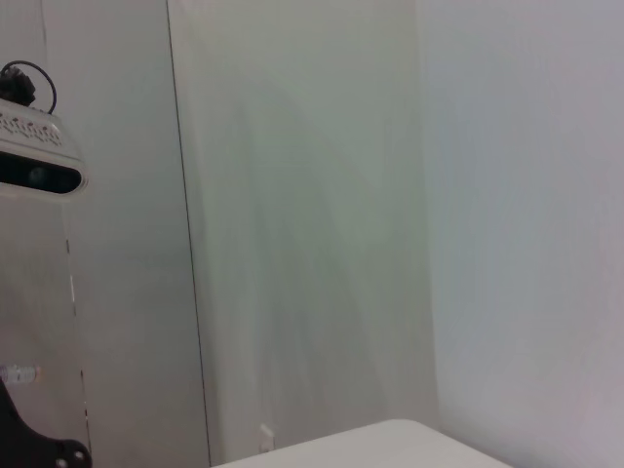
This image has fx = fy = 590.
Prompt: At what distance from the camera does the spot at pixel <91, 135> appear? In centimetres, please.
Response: 130.9 centimetres

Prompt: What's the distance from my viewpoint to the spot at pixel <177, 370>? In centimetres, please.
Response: 139.1 centimetres

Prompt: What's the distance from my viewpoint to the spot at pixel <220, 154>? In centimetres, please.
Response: 119.6 centimetres

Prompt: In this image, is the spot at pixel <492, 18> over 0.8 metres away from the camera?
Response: no

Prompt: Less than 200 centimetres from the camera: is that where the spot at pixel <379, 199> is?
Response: yes

